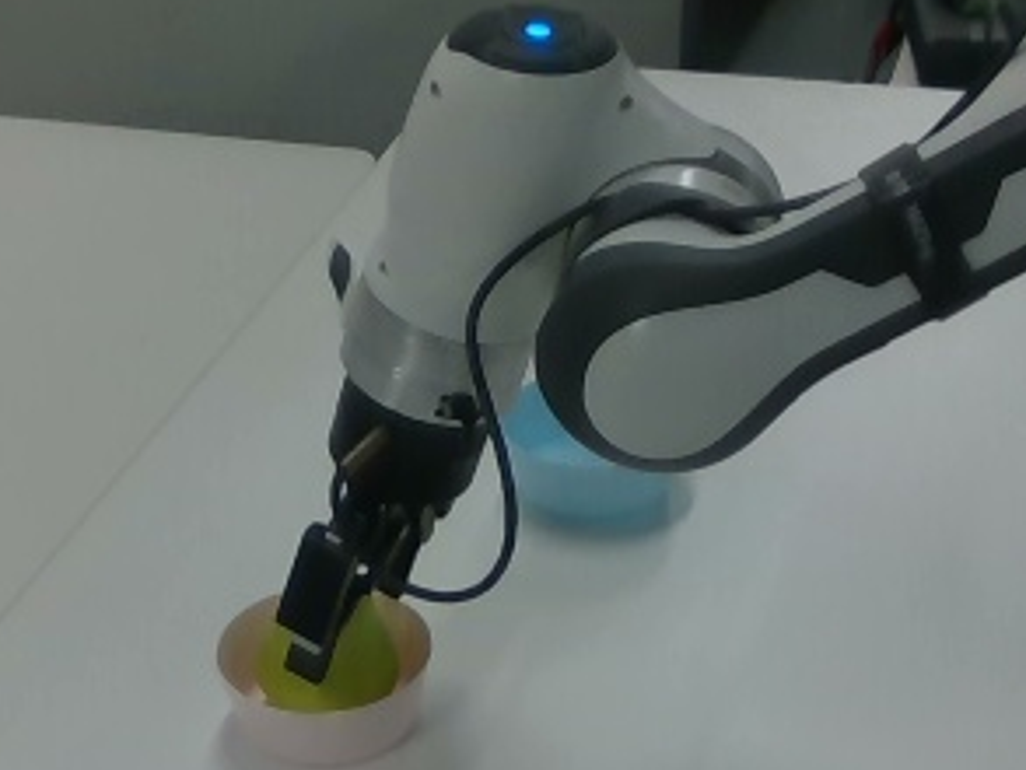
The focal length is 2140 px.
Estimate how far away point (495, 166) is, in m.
0.89
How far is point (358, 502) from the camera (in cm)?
102.2
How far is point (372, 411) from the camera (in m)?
0.99
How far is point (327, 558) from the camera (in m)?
1.01
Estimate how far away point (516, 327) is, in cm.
95.2
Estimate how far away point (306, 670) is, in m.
1.07
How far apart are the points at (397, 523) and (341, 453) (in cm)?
5.0
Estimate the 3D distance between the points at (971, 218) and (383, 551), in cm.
34.3
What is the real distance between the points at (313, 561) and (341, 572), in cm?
1.5
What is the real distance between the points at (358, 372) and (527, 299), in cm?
8.6
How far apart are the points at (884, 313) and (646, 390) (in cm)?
9.6
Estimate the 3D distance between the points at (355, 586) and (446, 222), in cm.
20.7
